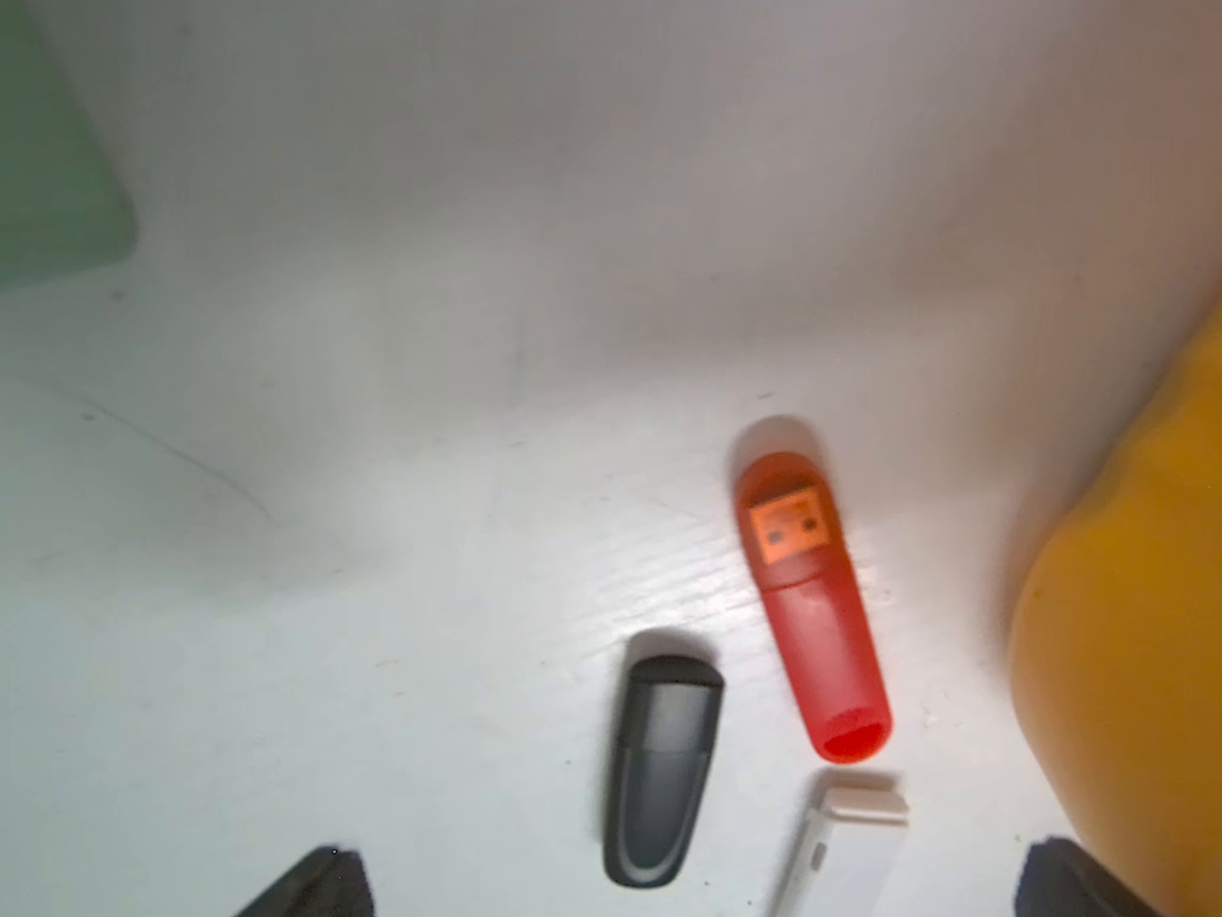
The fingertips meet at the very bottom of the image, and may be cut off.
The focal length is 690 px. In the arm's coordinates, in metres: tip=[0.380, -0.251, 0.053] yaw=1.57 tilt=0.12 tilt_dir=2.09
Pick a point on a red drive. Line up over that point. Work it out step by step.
Red drive: at (813, 615)
Going straight down, the gripper lands at: (682, 694)
Offset right in the image ≈ 0.023 m
Offset up in the image ≈ 0.016 m
Image right, in the arm's axes = (cos(yaw), sin(yaw)) = (cos(1.57), sin(1.57)) = (0.001, 1.000)
Image up, in the arm's axes = (-sin(yaw), cos(yaw)) = (-1.000, 0.001)
Move = offset right * image right + offset up * image up = 0.023 * (0.001, 1.000) + 0.016 * (-1.000, 0.001) = (-0.016, 0.023) m
New position = tip + move = (0.380, -0.251) + (-0.016, 0.023) = (0.364, -0.228) m
Distance to move = sqrt((-0.016)^2 + 0.023^2) = 0.028 m
Lined up before the move (within 0.02 m)? 0.028 >= 0.02, so no
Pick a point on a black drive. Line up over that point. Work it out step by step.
Black drive: at (663, 775)
Going straight down, the gripper lands at: (682, 694)
Offset right in the image ≈ -0.004 m
Offset up in the image ≈ -0.018 m
Image right, in the arm's axes = (cos(yaw), sin(yaw)) = (cos(1.57), sin(1.57)) = (0.001, 1.000)
Image up, in the arm's axes = (-sin(yaw), cos(yaw)) = (-1.000, 0.001)
Move = offset right * image right + offset up * image up = -0.004 * (0.001, 1.000) + (-0.018) * (-1.000, 0.001) = (0.018, -0.004) m
New position = tip + move = (0.380, -0.251) + (0.018, -0.004) = (0.398, -0.255) m
Distance to move = sqrt(0.018^2 + (-0.004)^2) = 0.018 m
Lined up before the move (within 0.02 m)? 0.018 < 0.02, so yes
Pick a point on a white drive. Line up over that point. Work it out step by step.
White drive: at (834, 882)
Going straight down, the gripper lands at: (682, 694)
Offset right in the image ≈ 0.033 m
Offset up in the image ≈ -0.053 m
Image right, in the arm's axes = (cos(yaw), sin(yaw)) = (cos(1.57), sin(1.57)) = (0.001, 1.000)
Image up, in the arm's axes = (-sin(yaw), cos(yaw)) = (-1.000, 0.001)
Move = offset right * image right + offset up * image up = 0.033 * (0.001, 1.000) + (-0.053) * (-1.000, 0.001) = (0.053, 0.033) m
New position = tip + move = (0.380, -0.251) + (0.053, 0.033) = (0.433, -0.218) m
Distance to move = sqrt(0.053^2 + 0.033^2) = 0.062 m
Lined up before the move (within 0.02 m)? 0.062 >= 0.02, so no
